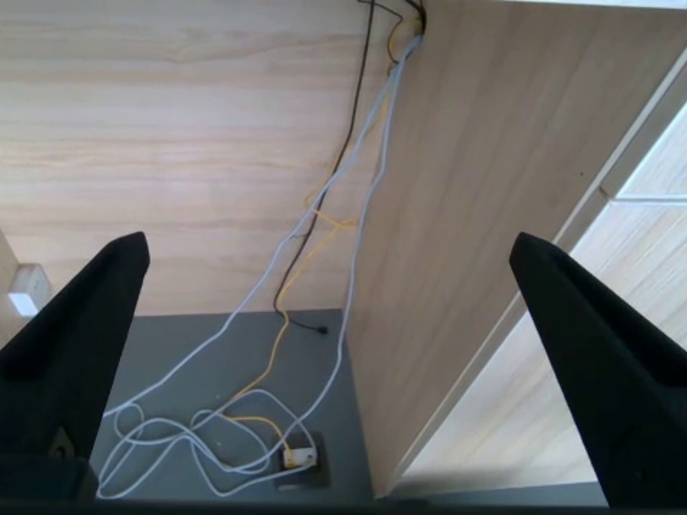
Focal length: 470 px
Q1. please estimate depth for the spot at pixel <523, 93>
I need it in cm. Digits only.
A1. 47.1

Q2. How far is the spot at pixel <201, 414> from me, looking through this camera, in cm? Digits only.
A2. 97.8

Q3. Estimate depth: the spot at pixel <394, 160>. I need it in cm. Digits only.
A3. 80.2

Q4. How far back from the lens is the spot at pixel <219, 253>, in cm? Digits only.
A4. 99.6

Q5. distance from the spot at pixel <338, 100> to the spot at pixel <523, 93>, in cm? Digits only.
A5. 37.8

